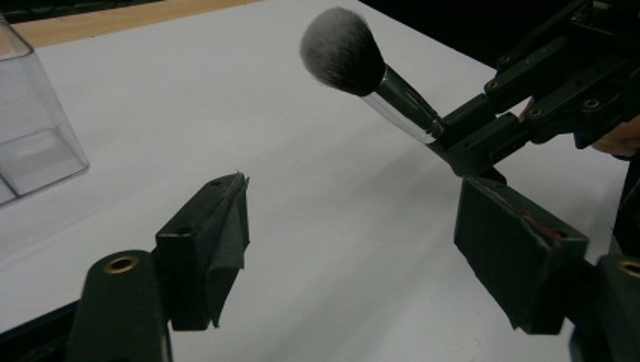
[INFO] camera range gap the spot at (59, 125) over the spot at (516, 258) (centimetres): 12.0
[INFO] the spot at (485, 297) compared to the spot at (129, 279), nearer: spot at (129, 279)
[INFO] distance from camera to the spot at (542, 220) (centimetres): 7.2
